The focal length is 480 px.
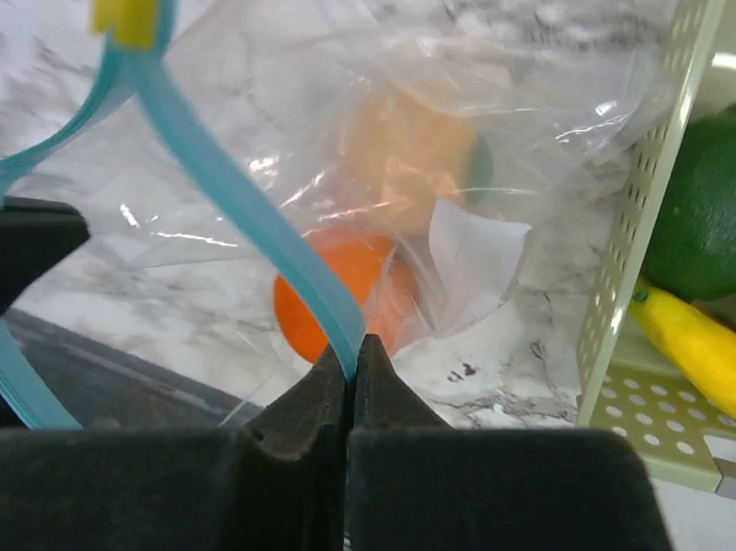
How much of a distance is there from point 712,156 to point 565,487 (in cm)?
21.9

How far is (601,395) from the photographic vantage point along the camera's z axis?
252mm

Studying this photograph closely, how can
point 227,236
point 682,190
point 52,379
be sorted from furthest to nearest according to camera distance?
point 52,379 > point 227,236 > point 682,190

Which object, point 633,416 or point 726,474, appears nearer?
point 726,474

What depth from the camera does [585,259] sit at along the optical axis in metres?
0.275

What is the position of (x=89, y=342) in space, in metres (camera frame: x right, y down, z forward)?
(-0.235, 0.057, 0.407)

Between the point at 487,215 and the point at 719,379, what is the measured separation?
0.457 feet

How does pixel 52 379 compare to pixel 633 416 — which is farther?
pixel 52 379

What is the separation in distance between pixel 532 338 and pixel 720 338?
10.6 centimetres

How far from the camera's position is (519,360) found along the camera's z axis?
1.004 feet

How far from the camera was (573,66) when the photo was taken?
0.247 metres

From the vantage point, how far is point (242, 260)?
1.112ft

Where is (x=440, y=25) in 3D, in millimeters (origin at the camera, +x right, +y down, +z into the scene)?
(39, -135, 258)

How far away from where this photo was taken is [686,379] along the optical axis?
0.892ft

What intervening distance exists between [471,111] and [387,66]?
5.4 cm

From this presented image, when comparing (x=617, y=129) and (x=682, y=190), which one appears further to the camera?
(x=617, y=129)

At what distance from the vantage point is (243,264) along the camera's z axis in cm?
34.0

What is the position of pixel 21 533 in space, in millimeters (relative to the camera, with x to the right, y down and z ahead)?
(-21, 16, 29)

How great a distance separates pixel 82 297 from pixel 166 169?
0.142 m

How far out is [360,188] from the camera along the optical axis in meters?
0.289

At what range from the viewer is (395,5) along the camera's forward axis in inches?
10.29

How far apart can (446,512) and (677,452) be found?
24.6 cm

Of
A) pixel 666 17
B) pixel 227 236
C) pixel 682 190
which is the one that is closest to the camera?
pixel 682 190
